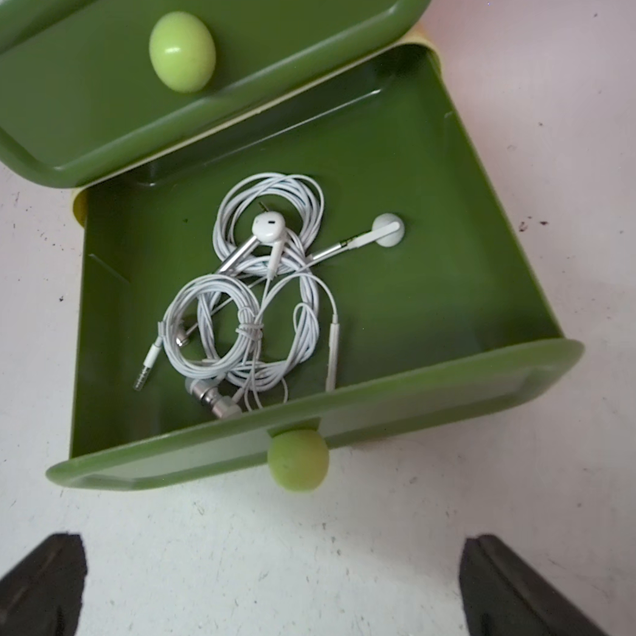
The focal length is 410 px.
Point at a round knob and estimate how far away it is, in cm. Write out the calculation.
Location: (179, 39)
Edge pixels: (149, 52), (215, 52)
Size in the image = 215 − 149 = 66 px
Actual size ≈ 2.4 cm
Distance from the camera = focal length × actual size / size in the image = 410 × 2.4 / 66 = 14.9 cm
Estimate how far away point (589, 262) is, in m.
0.190
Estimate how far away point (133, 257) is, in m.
0.257
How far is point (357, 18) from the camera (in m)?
0.160
